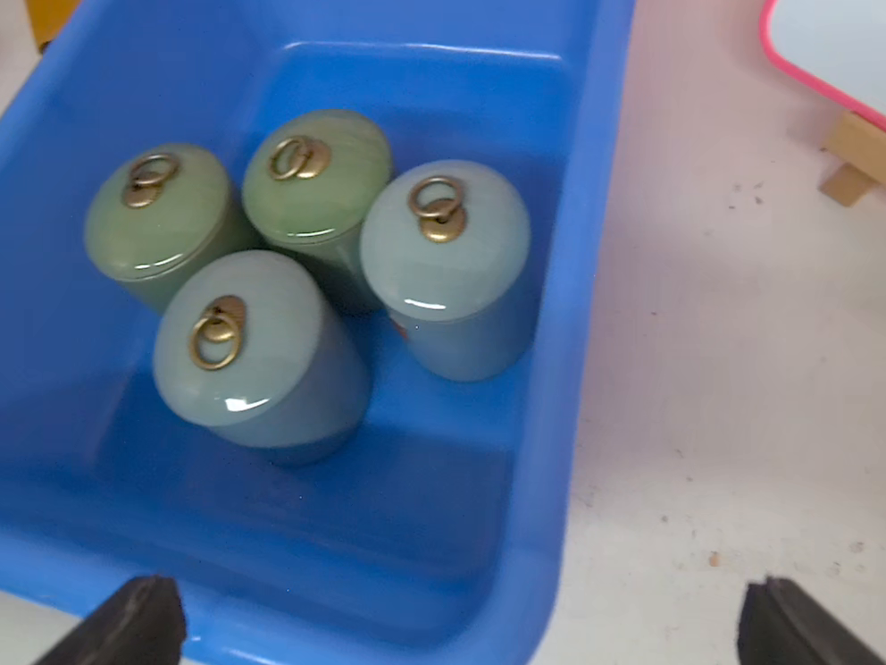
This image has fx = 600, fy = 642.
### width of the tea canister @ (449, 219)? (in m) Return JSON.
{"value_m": 0.071}

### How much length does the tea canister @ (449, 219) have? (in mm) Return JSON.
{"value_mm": 108}

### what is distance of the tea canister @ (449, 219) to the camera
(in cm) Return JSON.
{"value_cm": 26.9}

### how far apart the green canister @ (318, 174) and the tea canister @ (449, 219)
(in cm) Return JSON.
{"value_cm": 7.6}

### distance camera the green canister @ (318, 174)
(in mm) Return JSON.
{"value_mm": 298}

